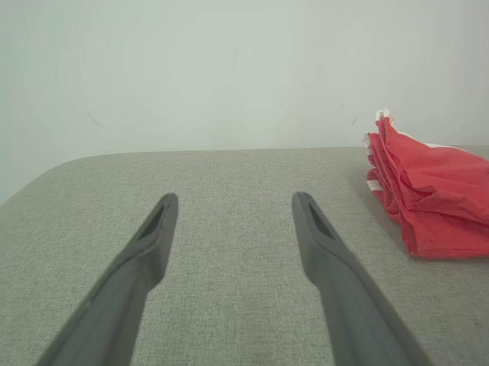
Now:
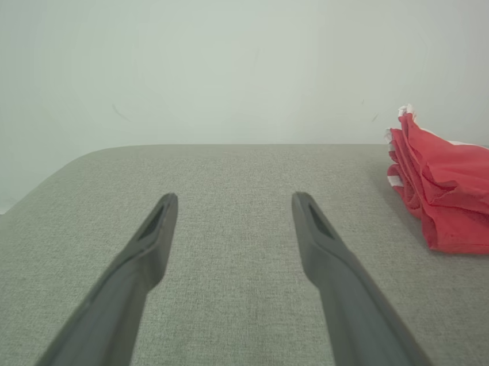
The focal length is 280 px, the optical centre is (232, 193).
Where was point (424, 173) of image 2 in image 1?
[402, 178]
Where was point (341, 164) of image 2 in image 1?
[321, 169]
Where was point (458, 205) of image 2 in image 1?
[436, 210]
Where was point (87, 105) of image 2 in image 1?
[62, 113]
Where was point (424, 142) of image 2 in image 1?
[401, 146]
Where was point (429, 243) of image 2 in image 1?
[409, 249]
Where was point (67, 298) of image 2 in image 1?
[34, 323]
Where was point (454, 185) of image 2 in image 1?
[432, 190]
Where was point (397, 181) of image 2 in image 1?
[376, 186]
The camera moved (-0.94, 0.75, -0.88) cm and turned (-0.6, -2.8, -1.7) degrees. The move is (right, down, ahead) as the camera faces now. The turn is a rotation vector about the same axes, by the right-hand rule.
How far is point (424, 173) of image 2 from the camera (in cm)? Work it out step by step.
In image 1: (402, 178)
Lens distortion: small
Corrected for the turn = (402, 178) rotated by (0.6, 2.8, 1.7) degrees = (422, 180)
Parallax in y = 180 - 173 = 7 px, too small to triangulate
Estimated depth: about 27.9 cm
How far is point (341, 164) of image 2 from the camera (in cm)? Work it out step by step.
In image 1: (321, 169)
Lens distortion: small
Corrected for the turn = (321, 169) rotated by (0.6, 2.8, 1.7) degrees = (337, 169)
Parallax in y = 169 - 164 = 5 px, too small to triangulate
Estimated depth: about 39.6 cm
